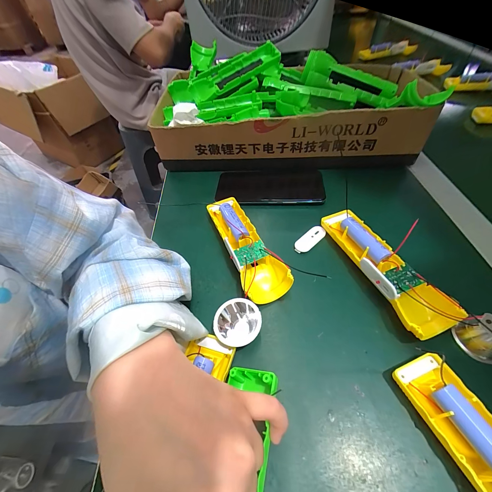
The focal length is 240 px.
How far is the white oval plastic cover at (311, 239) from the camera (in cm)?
30.4
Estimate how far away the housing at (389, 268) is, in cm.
26.2
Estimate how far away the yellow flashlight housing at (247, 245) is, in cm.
29.4
